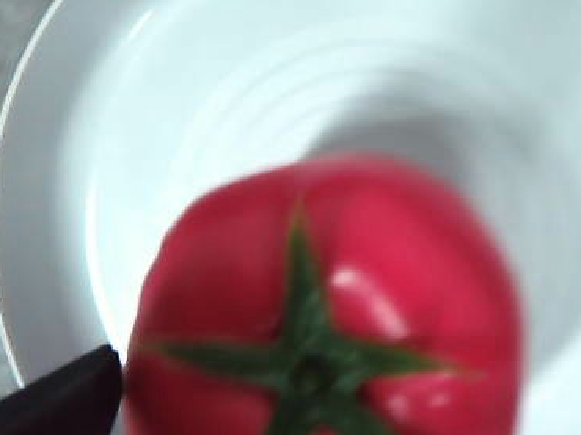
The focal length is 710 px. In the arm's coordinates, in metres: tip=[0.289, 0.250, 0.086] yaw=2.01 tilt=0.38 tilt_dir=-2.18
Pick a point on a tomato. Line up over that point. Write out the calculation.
Tomato: at (322, 371)
Where the gripper would land: (387, 365)
Gap right in the picture ≈ -0.005 m
Gap up in the picture ≈ 0.007 m
Picture right, in the arm's axes = (cos(yaw), sin(yaw)) = (cos(2.01), sin(2.01)) = (-0.425, 0.905)
Picture up, in the arm's axes = (-sin(yaw), cos(yaw)) = (-0.905, -0.425)
Move = gap right × picture right + gap up × picture up = -0.005 × (-0.425, 0.905) + 0.007 × (-0.905, -0.425) = (-0.004, -0.007) m
Target = tip + move = (0.289, 0.250) + (-0.004, -0.007) = (0.285, 0.243) m
Distance to move = √((-0.004)² + (-0.007)²) = 0.008 m
Lined up before moving (within 0.02 m)? 0.008 < 0.02, so yes
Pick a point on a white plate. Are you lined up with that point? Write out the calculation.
White plate: at (434, 0)
Where the gripper would land: (387, 365)
Gap right in the picture ≈ 0.001 m
Gap up in the picture ≈ 0.075 m
Picture right, in the arm's axes = (cos(yaw), sin(yaw)) = (cos(2.01), sin(2.01)) = (-0.425, 0.905)
Picture up, in the arm's axes = (-sin(yaw), cos(yaw)) = (-0.905, -0.425)
Move = gap right × picture right + gap up × picture up = 0.001 × (-0.425, 0.905) + 0.075 × (-0.905, -0.425) = (-0.068, -0.031) m
Target = tip + move = (0.289, 0.250) + (-0.068, -0.031) = (0.221, 0.219) m
Distance to move = √((-0.068)² + (-0.031)²) = 0.075 m
Lined up (within 0.02 m)? 0.075 ≥ 0.02, so no
